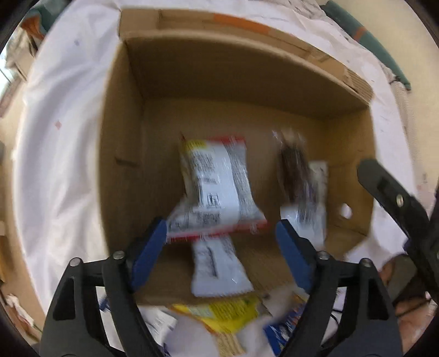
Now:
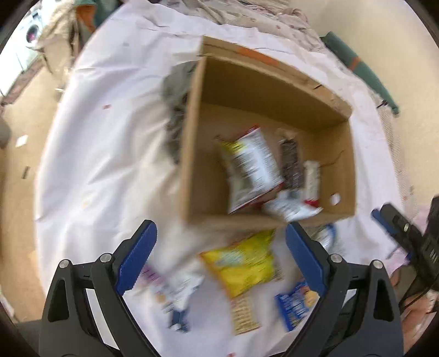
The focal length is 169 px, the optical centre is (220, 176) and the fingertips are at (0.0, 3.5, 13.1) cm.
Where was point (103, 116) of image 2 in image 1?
[55, 136]
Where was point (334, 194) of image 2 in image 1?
[345, 203]
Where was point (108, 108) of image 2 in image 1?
[60, 126]
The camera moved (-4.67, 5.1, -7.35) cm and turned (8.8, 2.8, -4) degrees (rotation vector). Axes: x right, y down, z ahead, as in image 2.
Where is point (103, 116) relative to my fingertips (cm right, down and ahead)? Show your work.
In image 1: (55, 136)
Lens distortion: too large to triangulate
Depth ≈ 22.4 cm
Right of the camera ≈ -19.9 cm
Down from the camera ≈ -10.3 cm
Offset = (right, down, depth) - fingertips = (-19.9, -10.3, 22.4) - (0.0, 3.5, 13.1) = (-19.9, -13.8, 9.3) cm
Would closing now pinch that exact spot? no
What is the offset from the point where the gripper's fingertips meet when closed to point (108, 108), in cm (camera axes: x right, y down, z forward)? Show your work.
In image 1: (60, 126)
Lens distortion: too large to triangulate
Depth ≈ 23.0 cm
Right of the camera ≈ -19.4 cm
Down from the camera ≈ -11.8 cm
Offset = (right, down, depth) - fingertips = (-19.4, -11.8, 23.0) - (0.0, 3.5, 13.1) = (-19.4, -15.3, 9.9) cm
Would closing now pinch that exact spot? no
